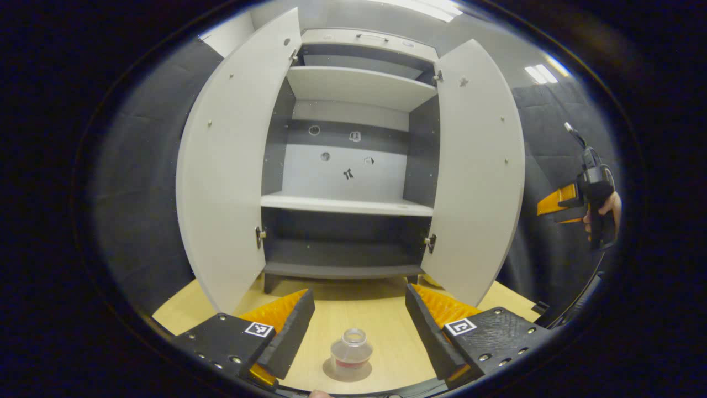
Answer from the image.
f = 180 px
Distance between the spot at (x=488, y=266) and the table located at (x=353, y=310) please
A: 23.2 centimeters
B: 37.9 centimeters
B
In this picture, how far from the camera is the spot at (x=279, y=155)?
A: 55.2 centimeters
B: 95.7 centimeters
A
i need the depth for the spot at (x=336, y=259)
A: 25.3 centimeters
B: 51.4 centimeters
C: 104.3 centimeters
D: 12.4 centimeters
B
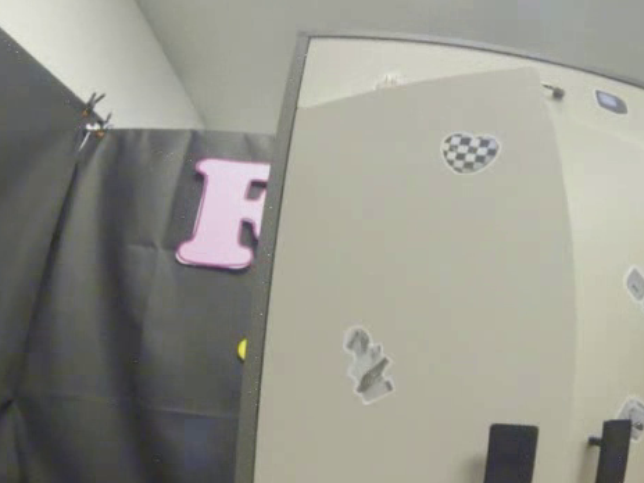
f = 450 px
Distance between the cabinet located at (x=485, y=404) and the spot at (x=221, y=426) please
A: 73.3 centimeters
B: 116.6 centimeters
A
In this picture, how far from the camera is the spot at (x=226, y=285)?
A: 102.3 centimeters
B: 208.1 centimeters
A
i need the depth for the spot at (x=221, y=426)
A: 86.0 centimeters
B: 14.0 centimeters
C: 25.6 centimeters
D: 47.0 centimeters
A
